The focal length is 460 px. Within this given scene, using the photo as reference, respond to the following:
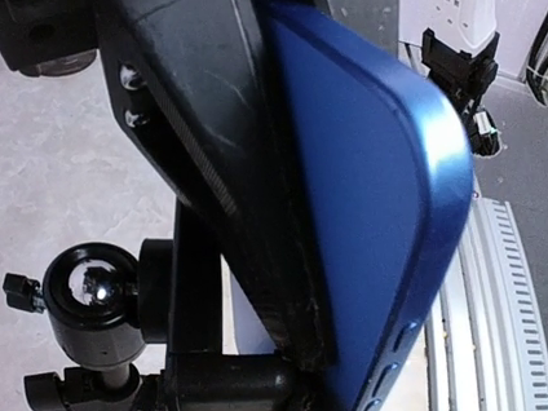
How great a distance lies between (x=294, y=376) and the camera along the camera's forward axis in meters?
0.081

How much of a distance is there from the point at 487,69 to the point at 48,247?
47.0 cm

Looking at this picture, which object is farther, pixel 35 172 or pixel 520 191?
pixel 520 191

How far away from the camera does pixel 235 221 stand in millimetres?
63

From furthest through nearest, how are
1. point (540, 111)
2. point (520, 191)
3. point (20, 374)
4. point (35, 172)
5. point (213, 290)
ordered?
point (540, 111) > point (520, 191) > point (35, 172) > point (20, 374) > point (213, 290)

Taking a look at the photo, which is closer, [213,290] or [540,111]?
[213,290]

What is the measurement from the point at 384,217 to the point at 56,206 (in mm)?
382

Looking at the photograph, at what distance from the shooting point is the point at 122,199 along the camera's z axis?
394mm

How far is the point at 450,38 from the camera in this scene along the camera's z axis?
43.5cm

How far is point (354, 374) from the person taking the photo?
6.6 centimetres

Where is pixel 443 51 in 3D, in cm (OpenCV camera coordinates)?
(18.7, -16.2, 45.3)

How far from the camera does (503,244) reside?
45.0 centimetres

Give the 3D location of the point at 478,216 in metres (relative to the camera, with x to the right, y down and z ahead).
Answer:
(0.226, 0.015, 0.471)

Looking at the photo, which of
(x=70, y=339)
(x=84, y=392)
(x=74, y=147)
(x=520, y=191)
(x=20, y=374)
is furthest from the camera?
(x=520, y=191)

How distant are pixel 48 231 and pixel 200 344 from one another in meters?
0.319

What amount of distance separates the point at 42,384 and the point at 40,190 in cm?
26.5

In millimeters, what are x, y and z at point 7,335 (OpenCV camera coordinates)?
(-194, 101, 289)

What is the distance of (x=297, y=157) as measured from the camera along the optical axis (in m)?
0.063

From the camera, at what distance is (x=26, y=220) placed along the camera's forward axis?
0.356 meters

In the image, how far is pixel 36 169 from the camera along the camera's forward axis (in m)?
0.394

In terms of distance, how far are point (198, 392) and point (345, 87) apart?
0.057 m

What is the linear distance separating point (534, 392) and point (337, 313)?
0.386 metres
